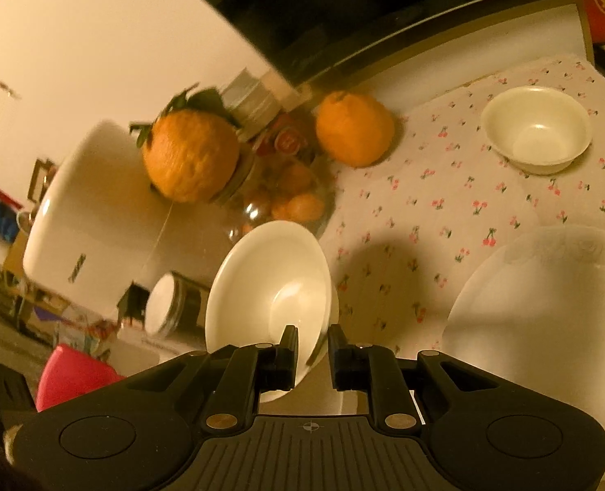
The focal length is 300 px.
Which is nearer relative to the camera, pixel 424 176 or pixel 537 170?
pixel 537 170

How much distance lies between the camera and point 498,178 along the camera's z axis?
0.249 metres

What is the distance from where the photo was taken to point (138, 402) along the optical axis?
5.7cm

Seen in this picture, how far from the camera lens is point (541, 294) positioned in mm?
169

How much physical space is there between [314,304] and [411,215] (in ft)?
0.543

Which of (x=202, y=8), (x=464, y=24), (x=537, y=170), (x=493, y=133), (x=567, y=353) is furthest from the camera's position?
(x=202, y=8)

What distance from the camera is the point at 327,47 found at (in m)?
0.295

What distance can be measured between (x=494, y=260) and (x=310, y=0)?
0.305 meters

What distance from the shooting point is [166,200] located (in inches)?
13.36

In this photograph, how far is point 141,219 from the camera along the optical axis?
0.314m

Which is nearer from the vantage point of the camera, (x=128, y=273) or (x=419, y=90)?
(x=128, y=273)

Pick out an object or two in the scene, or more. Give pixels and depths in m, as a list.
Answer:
- small bowl (536, 132): 0.234 m
- large flat plate (548, 324): 0.159 m

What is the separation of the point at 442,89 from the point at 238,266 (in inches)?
14.37

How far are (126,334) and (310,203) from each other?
264 mm

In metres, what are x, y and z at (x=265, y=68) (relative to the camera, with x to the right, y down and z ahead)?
(-0.052, -0.243, 0.366)

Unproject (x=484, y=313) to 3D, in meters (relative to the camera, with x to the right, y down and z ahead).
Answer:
(0.128, 0.047, 0.184)

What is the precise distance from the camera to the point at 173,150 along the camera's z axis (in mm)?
250

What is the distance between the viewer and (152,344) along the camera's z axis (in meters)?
0.320
